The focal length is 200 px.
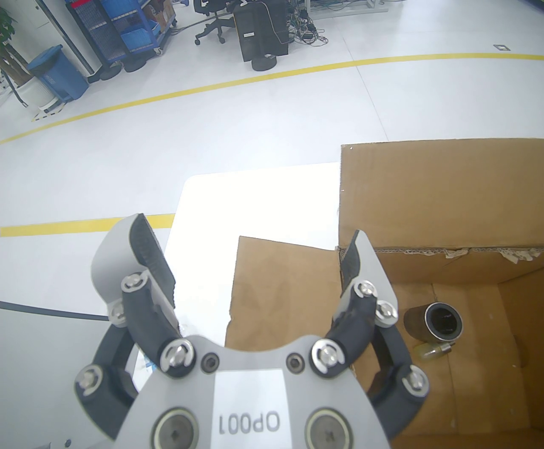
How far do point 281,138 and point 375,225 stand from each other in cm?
138.3

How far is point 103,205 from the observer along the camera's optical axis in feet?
4.801

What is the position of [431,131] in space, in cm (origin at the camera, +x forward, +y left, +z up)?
(125.7, -112.5, 58.3)

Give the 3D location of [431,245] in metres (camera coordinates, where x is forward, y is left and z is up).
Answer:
(0.220, -0.194, -0.027)

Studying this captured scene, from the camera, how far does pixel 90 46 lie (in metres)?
2.262

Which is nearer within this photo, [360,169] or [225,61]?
[360,169]

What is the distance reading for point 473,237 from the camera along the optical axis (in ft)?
0.696

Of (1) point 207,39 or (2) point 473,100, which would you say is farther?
(1) point 207,39

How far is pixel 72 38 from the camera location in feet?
6.720

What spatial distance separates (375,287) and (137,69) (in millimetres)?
3524

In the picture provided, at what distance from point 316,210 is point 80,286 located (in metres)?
1.475

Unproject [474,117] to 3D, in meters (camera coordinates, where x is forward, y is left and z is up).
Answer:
(1.252, -1.465, 0.703)

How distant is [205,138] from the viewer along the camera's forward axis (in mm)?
1623

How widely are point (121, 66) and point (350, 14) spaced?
302.6cm

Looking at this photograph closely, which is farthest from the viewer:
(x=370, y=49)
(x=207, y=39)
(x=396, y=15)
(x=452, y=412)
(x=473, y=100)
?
(x=207, y=39)

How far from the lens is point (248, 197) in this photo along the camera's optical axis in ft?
1.674

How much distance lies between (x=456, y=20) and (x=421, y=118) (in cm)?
198.9

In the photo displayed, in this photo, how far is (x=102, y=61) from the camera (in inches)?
95.20

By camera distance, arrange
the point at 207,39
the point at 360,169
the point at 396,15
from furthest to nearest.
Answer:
the point at 207,39 → the point at 396,15 → the point at 360,169

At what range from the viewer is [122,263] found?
2.81 inches

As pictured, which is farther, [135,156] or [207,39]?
[207,39]

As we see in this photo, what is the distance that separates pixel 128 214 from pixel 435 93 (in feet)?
7.895

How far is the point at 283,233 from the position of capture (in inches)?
17.55
